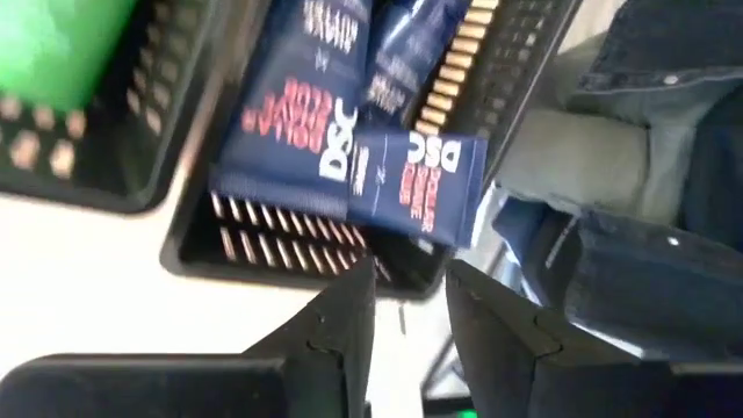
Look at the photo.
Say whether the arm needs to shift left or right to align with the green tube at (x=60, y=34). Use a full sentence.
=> To center on the green tube at (x=60, y=34), the arm must translate left.
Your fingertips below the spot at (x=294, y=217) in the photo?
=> Yes.
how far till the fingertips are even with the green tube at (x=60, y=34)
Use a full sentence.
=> In the pointing direction, the distance still to close between the jaws and the green tube at (x=60, y=34) is 9 millimetres.
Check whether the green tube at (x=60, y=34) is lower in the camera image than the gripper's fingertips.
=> No.
